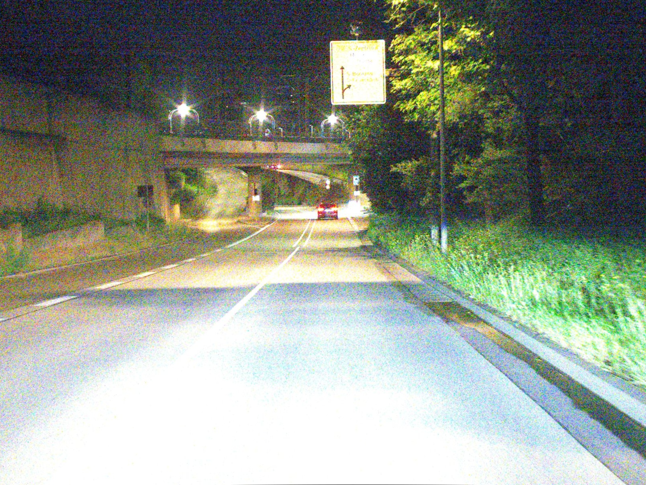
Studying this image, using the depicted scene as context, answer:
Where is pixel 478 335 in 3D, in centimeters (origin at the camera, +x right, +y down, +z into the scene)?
(202, 119, 1792)

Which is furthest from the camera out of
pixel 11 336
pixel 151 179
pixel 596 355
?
pixel 151 179

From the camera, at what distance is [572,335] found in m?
14.0

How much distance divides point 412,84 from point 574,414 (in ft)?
129

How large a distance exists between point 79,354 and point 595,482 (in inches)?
338

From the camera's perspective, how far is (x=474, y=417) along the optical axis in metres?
10.7

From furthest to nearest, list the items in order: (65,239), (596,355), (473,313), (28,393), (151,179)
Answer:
(151,179) → (65,239) → (473,313) → (596,355) → (28,393)

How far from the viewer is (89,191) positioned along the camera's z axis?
63.5 metres

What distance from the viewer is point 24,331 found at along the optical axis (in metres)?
18.7

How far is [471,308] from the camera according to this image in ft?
75.0

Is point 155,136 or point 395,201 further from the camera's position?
point 155,136

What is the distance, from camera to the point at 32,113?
53.9m

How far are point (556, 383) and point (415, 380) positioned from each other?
52.8 inches

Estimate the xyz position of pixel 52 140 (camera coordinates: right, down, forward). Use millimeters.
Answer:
(-11000, -4099, 56443)

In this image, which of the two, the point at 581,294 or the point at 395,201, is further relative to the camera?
the point at 395,201

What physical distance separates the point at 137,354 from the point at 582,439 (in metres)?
6.99

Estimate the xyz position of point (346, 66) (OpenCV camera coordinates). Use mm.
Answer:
(767, -5647, 44684)

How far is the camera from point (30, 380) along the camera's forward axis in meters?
12.9

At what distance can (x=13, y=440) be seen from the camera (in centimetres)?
951

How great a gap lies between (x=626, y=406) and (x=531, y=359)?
405 cm

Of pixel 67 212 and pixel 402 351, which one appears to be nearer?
pixel 402 351

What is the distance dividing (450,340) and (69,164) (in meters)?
43.8

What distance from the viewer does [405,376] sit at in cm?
1340
